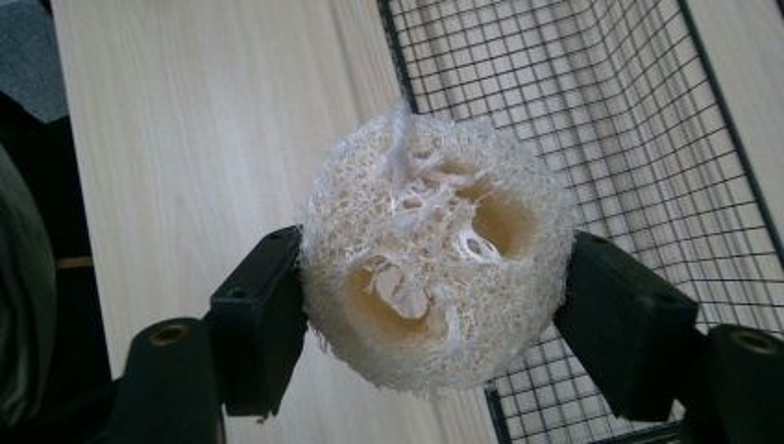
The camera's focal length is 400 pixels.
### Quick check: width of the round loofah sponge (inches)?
2.2 inches

